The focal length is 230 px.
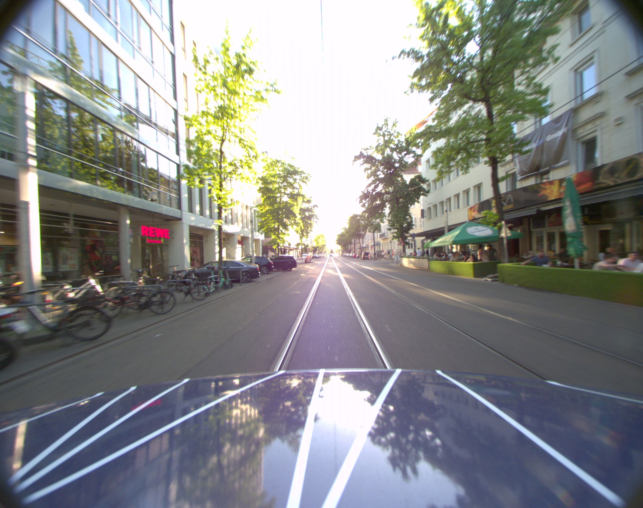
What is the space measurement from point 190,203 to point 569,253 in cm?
2061

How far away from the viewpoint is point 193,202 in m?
15.9

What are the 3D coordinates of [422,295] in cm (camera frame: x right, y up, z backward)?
(373, -145, -845)

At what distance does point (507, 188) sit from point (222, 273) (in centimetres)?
2093

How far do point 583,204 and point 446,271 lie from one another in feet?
23.1

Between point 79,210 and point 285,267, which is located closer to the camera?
point 79,210

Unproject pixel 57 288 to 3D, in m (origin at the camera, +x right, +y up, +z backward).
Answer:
(-8.21, -0.99, -6.99)

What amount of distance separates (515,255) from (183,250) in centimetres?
2396

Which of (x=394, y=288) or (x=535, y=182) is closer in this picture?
(x=394, y=288)

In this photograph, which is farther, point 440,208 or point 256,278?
point 440,208

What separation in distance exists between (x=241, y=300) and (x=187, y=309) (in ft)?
6.22

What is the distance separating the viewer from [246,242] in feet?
87.1

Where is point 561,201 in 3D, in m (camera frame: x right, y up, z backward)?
(11.32, 2.62, -10.73)

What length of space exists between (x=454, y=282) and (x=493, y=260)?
6100mm

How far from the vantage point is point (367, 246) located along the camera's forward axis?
257 feet

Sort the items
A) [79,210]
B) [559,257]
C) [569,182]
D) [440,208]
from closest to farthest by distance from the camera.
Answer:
[569,182]
[79,210]
[559,257]
[440,208]

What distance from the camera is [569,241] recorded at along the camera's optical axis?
28.6 feet

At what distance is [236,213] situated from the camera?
23.7 metres

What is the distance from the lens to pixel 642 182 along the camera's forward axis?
795 cm

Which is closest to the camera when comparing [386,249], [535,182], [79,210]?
[79,210]

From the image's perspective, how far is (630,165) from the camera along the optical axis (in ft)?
26.8

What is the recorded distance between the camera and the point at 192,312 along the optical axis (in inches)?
303

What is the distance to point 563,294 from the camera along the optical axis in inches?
298
